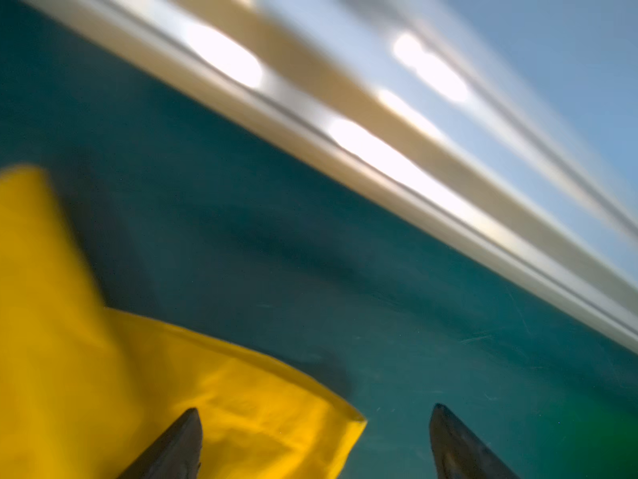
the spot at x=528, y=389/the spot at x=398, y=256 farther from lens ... spot at x=528, y=389
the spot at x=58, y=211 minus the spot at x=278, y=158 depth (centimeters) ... -3.7
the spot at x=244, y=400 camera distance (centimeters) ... 11.4
